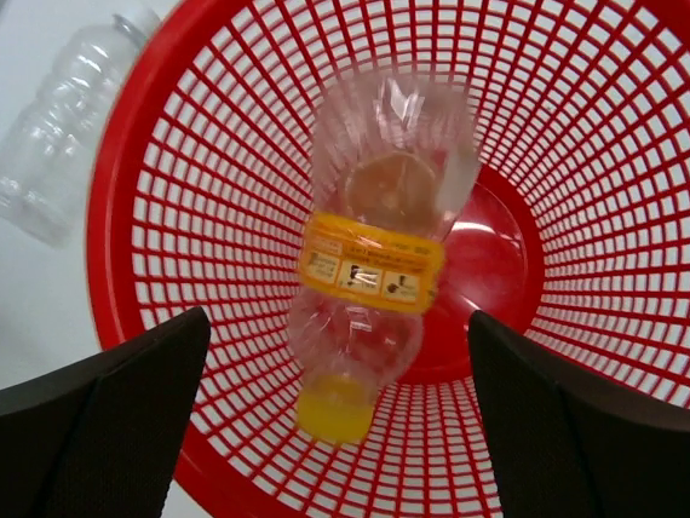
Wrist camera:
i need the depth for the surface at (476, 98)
28.1 cm
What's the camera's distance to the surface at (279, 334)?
26.6 cm
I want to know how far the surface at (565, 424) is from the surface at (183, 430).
9.8 cm
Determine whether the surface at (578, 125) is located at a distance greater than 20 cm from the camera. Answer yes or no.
yes
